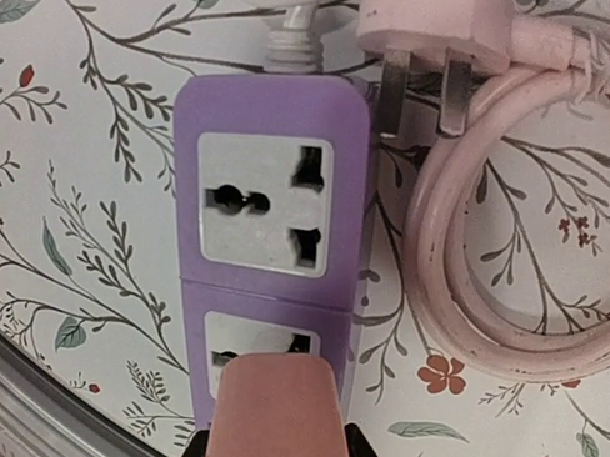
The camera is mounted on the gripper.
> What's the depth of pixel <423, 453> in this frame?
152 millimetres
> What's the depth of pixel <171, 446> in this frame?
190 millimetres
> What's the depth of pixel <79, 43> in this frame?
134 millimetres
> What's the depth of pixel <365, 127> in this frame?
90 millimetres
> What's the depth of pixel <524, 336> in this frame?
121 millimetres
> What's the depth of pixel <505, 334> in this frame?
121 millimetres
